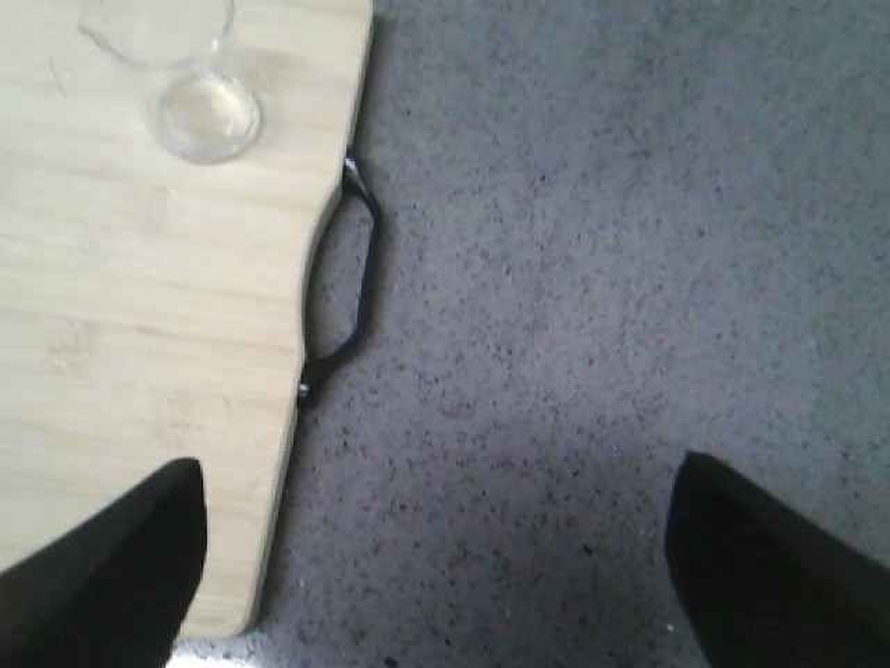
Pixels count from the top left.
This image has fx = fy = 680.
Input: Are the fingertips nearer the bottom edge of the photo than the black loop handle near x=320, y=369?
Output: Yes.
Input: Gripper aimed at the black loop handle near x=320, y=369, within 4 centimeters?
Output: no
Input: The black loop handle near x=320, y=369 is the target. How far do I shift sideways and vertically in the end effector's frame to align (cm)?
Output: The gripper should go 4.9 centimeters left and 3.9 centimeters down.
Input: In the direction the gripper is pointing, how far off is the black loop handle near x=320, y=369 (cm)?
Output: That'd be 14.1 centimeters.
